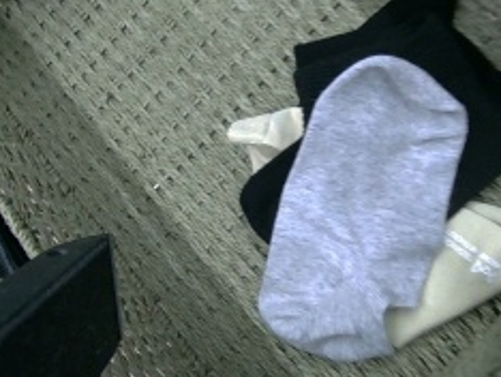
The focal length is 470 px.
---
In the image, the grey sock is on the right.
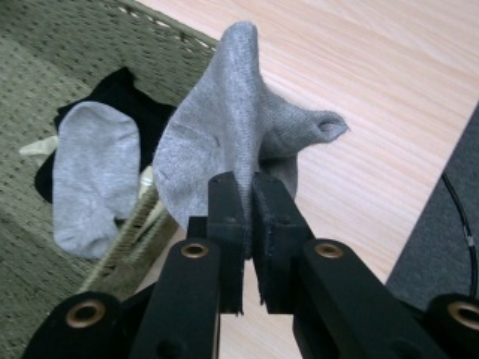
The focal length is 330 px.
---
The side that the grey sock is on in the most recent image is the left.
